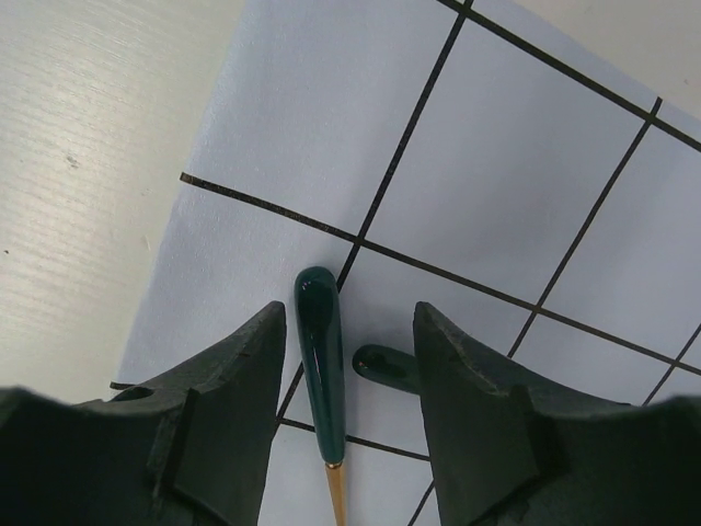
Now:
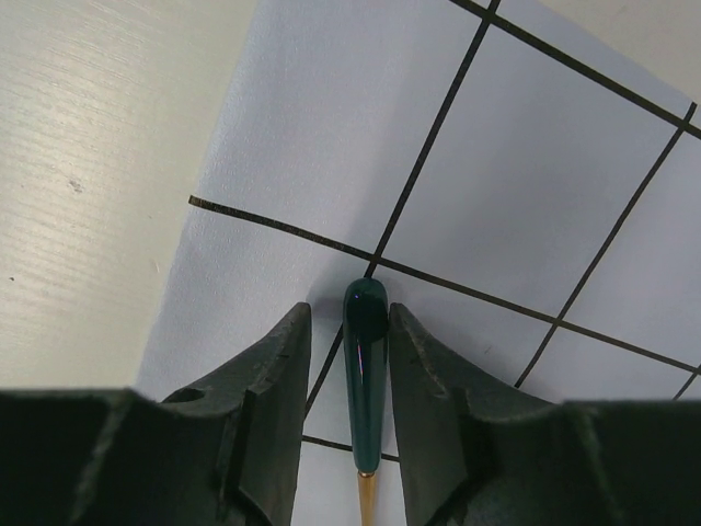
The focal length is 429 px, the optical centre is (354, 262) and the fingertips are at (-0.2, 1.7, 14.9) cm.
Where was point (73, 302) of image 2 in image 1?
[65, 277]
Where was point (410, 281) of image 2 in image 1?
[391, 263]
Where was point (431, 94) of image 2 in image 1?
[411, 82]
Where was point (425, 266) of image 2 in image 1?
[406, 249]
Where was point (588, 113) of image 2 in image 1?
[560, 104]
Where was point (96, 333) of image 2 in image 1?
[86, 308]
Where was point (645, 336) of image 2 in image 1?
[621, 327]
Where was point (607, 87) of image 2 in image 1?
[575, 79]
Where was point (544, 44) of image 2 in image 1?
[516, 37]
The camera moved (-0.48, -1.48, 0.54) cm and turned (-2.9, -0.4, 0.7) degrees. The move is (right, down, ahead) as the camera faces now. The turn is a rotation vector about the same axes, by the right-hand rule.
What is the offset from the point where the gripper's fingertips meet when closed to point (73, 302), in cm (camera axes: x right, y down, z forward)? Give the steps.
Same point in image 1: (65, 277)
Lens distortion: small
With the camera's turn undone = (65, 277) rotated by (2.9, 0.4, -0.7) degrees = (70, 259)
Shift in y = 259 - 302 = -43 px
Pixels from centre = 259 - 262 = -3 px
Depth = (focal length * move down - pixels from centre * move ahead) / shift = (429 * (-1.48) - (-3) * 0.54) / (-43) = (-634.92 - (-1.62)) / (-43) = -633.3 / (-43) = 14.7 cm
Right of the camera = (x - centre x) * depth / focal length = (73 - 354) * 14.7 / 429 = -9.6 cm
Down from the camera = (y - centre y) * depth / focal length = (302 - 262) * 14.7 / 429 = 1.4 cm
Offset = (right, down, depth) - fingertips = (-9.6, 1.4, 14.7) - (-0.2, 1.7, 14.9) = (-9.4, -0.3, -0.2) cm
Between the fingers? no
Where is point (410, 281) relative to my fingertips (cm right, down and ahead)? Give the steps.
Same point in image 1: (391, 263)
Lens distortion: small
With the camera's turn undone = (391, 263) rotated by (2.9, 0.4, -0.7) degrees = (394, 241)
Shift in y = 241 - 281 = -40 px
Pixels from centre = 241 - 262 = -21 px
Depth = (focal length * move down - pixels from centre * move ahead) / shift = (429 * (-1.48) - (-21) * 0.54) / (-40) = (-634.92 - (-11.34)) / (-40) = -623.58 / (-40) = 15.6 cm
Right of the camera = (x - centre x) * depth / focal length = (410 - 354) * 15.6 / 429 = 2.0 cm
Down from the camera = (y - centre y) * depth / focal length = (281 - 262) * 15.6 / 429 = 0.7 cm
Offset = (right, down, depth) - fingertips = (2.0, 0.7, 15.6) - (-0.2, 1.7, 14.9) = (2.2, -1.0, 0.7) cm
Between the fingers? maybe
